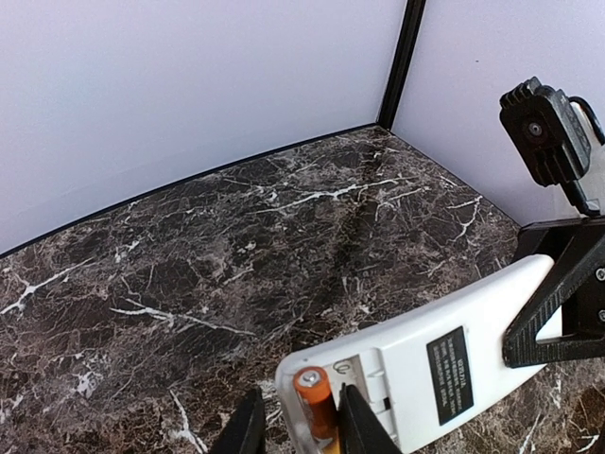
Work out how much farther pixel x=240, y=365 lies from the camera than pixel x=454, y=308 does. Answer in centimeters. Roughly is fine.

20

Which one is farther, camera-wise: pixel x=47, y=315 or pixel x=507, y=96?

pixel x=47, y=315

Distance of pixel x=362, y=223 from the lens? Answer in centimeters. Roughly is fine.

47

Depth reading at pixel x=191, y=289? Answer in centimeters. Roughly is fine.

36

